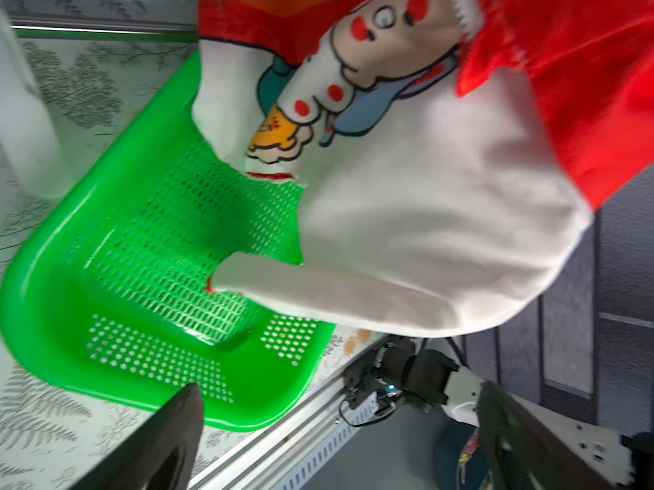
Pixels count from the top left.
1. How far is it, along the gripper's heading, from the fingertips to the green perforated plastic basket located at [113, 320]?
0.145 m along the approach axis.
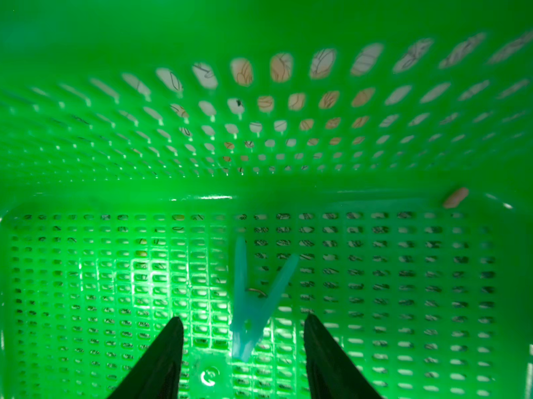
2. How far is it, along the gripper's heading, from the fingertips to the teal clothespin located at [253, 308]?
0.025 m along the approach axis.
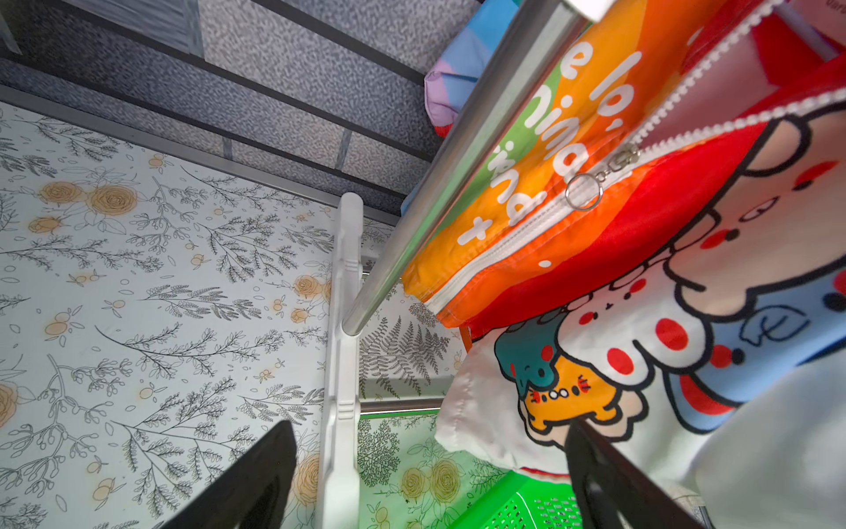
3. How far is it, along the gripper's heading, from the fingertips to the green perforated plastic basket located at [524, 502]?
0.137 m along the approach axis.
